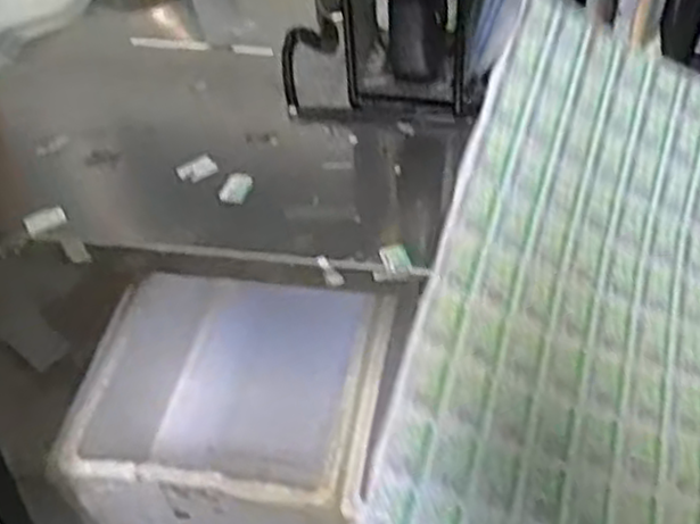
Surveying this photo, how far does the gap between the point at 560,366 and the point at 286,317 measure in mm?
844

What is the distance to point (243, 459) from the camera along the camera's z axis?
106.6 cm

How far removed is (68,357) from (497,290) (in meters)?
0.98

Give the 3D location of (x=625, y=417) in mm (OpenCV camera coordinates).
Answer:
(123, 69, 359)

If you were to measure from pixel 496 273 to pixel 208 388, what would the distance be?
0.88 metres

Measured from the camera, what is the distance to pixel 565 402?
1.170 feet

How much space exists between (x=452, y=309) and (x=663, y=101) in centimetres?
17.4

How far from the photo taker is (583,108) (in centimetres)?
41.2

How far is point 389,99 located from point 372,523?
41.3 centimetres

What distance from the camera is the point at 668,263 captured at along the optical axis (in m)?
0.40

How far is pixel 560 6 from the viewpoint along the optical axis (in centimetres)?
42.0

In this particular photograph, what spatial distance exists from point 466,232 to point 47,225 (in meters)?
0.35

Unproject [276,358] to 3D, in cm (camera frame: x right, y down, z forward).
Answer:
(-9.8, 13.6, 118.5)

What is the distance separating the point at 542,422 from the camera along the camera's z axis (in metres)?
0.35

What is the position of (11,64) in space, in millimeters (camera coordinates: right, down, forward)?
(-284, -169, 746)

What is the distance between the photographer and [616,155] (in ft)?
1.35

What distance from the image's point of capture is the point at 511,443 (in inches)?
13.49

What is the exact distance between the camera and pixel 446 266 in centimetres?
36.8
